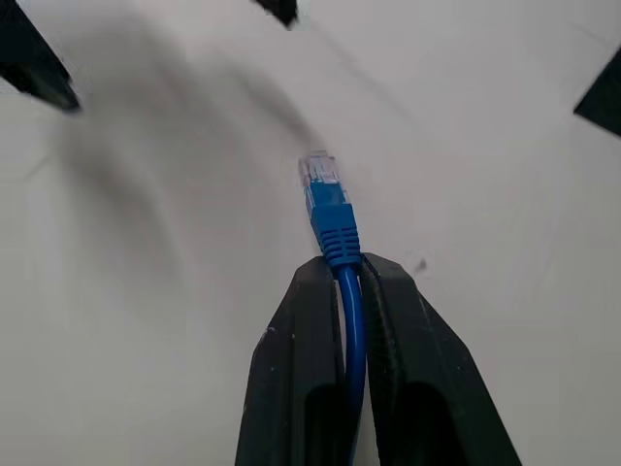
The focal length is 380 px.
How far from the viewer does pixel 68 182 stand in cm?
14.9

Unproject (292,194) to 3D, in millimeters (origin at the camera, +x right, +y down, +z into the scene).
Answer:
(-5, -15, 150)

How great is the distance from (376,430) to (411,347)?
0.74 inches

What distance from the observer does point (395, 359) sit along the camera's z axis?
6.3 cm

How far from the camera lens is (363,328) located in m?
0.082

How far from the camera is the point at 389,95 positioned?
0.653 feet

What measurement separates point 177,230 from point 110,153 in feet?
0.169

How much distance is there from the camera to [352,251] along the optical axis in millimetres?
95

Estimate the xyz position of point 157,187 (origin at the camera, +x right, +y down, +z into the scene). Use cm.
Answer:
(-5.8, -1.8, 15.0)

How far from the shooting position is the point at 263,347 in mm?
67

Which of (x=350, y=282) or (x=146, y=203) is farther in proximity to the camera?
(x=146, y=203)

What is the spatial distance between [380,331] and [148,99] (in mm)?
163

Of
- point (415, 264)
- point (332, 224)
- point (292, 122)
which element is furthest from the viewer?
point (292, 122)

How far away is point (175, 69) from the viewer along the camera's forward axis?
0.196 m

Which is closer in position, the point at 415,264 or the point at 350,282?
the point at 350,282

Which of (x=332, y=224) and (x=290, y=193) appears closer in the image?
(x=332, y=224)

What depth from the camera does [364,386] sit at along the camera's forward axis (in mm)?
81

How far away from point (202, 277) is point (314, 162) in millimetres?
53

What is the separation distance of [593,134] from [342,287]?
19.5cm

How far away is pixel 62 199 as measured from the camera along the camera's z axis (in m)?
0.144

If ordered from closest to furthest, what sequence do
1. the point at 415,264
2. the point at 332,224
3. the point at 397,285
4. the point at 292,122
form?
the point at 397,285 → the point at 332,224 → the point at 415,264 → the point at 292,122

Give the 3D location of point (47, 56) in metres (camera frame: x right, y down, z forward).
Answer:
(-0.071, -0.049, 0.104)

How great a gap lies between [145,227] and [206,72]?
0.101m
